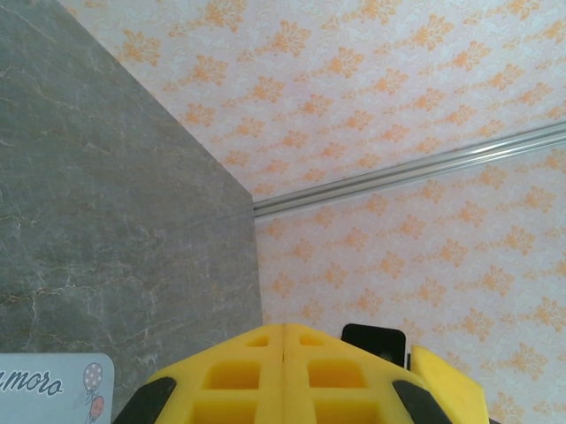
What's the distance to the spot at x=156, y=180 from the camera position?
1. 2.188 m
2. 0.484 m
3. 1.029 m
4. 4.652 m
-> 2
In this picture, how far from the camera is the spot at x=179, y=15?
1. 0.239 m
2. 0.753 m
3. 0.424 m
4. 0.135 m
-> 3
Depth of the spot at x=197, y=109 from the viewer?
1. 0.572 m
2. 1.248 m
3. 0.262 m
-> 1
So how far away from us is the spot at x=479, y=305 in this picture?
1. 2.422 m
2. 4.662 m
3. 0.654 m
4. 1.259 m
-> 3
does the camera sit more than 0.4 m from the spot at x=564, y=269
1. No
2. Yes
-> 2
Tell me the distance between the spot at x=156, y=180 and the spot at x=197, y=109.
1. 0.157 m
2. 0.663 m
3. 0.323 m
-> 1
